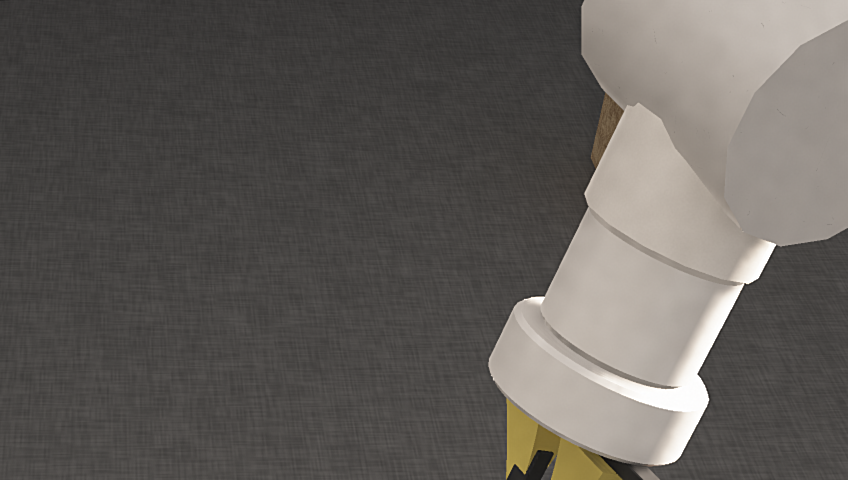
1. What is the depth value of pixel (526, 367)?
0.59 metres.
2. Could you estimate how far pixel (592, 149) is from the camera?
Roughly 3.35 metres from the viewpoint.
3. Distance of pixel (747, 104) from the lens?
Depth: 0.52 metres.
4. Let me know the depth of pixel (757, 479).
Around 2.62 metres.
